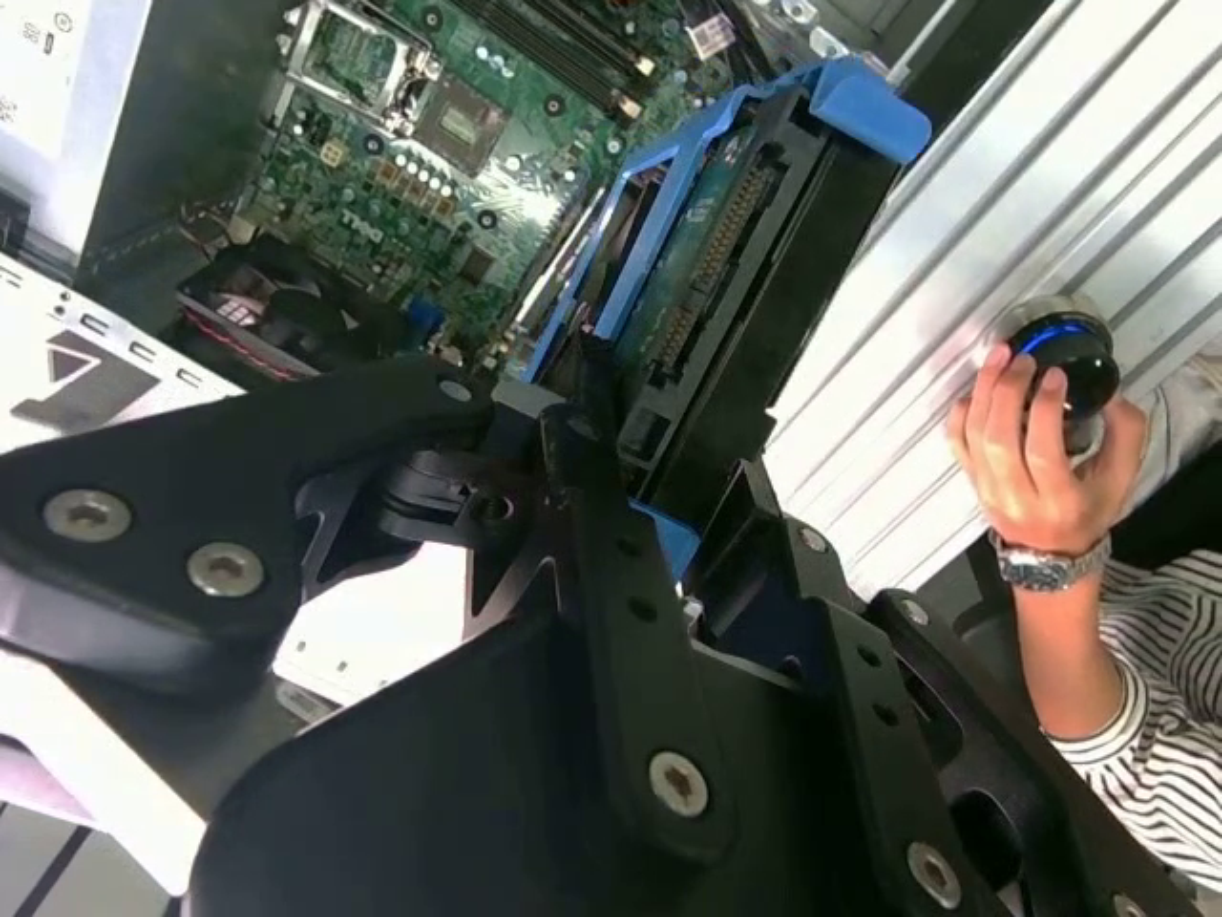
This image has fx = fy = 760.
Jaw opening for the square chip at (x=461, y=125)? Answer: about 4.1 centimeters
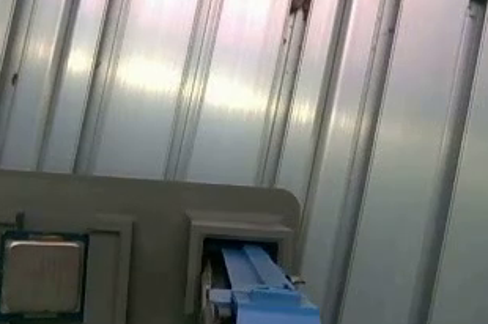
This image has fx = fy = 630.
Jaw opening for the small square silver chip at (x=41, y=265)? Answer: about 3.1 centimeters
